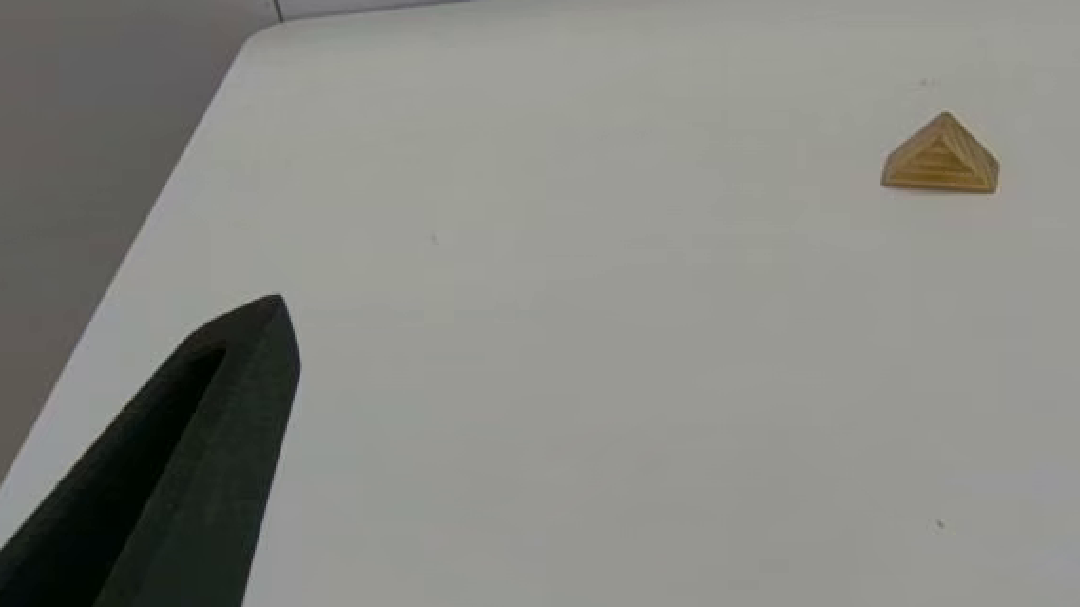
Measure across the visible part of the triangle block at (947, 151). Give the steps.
Actual span ≈ 4.0 cm
Endpoints: (896, 148), (990, 154)
Span in pixels = √((990 − 896)² + (154 − 148)²) = 94 px
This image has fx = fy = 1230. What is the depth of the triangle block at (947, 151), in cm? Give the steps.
Distance from the camera = focal length × actual span ÷ span in pixels = 1230 × 4.0 ÷ 94 = 52.3 cm
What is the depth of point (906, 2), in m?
0.664
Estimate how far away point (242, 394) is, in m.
0.103
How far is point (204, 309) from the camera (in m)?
0.499
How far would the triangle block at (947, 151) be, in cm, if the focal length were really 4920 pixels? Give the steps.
Distance from the camera = focal length × actual span ÷ span in pixels = 4920 × 4.0 ÷ 94 = 209.4 cm
